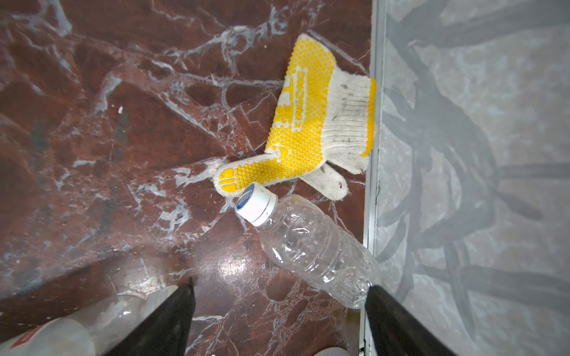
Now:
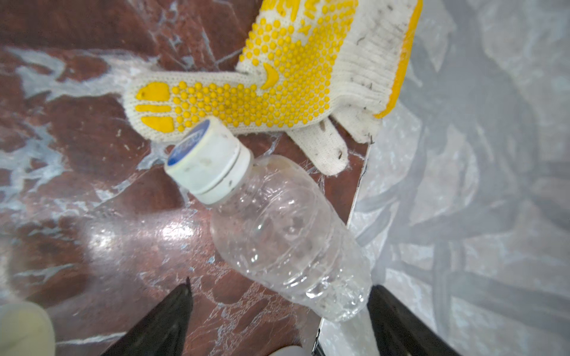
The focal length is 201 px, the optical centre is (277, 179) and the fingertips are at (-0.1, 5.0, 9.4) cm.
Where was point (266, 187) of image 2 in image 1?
[290, 213]
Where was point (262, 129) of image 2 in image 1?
[284, 179]
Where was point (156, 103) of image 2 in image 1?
[227, 178]
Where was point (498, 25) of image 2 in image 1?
[444, 74]
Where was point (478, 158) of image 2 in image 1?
[456, 170]
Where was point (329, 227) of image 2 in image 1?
[329, 233]
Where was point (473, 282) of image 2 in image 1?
[480, 274]
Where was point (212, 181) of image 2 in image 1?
[258, 214]
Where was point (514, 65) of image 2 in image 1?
[461, 100]
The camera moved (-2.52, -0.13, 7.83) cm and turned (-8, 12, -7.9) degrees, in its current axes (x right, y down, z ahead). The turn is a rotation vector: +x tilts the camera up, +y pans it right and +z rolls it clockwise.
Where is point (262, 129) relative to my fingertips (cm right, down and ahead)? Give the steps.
Same point in image 1: (284, 179)
Lens distortion: small, but non-square pixels can throw off triangulation
Estimated depth ≈ 12.2 cm
Right of the camera ≈ -0.9 cm
Down from the camera ≈ -2.8 cm
Offset = (right, down, depth) - fingertips = (-0.9, -2.8, 12.2) - (-0.1, 5.0, 9.4) = (-0.8, -7.8, 2.8) cm
Would the fingertips close on that exact spot? no
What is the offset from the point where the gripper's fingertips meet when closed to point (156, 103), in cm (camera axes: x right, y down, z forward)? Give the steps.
Same point in image 1: (227, 178)
Lens distortion: small, but non-square pixels can throw off triangulation
Estimated depth ≈ 9.4 cm
Right of the camera ≈ -5.7 cm
Down from the camera ≈ -3.4 cm
Offset = (right, down, depth) - fingertips = (-5.7, -3.4, 9.4) - (-0.1, 5.0, 9.4) = (-5.6, -8.4, 0.0) cm
Would the fingertips close on that exact spot? no
